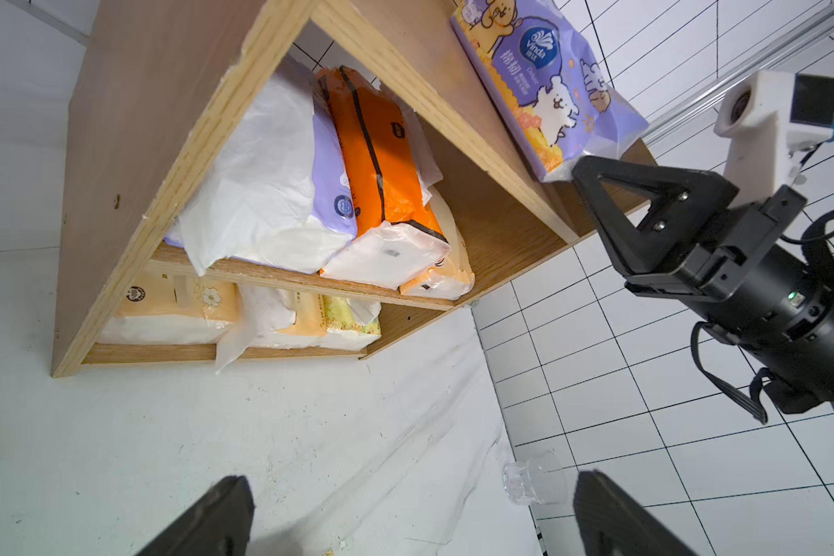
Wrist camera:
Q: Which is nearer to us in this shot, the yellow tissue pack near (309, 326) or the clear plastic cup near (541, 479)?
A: The yellow tissue pack.
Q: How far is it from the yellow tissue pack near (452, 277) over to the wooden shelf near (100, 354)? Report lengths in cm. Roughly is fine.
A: Approximately 30 centimetres.
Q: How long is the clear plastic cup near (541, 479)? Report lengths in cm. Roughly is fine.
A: Approximately 12 centimetres.
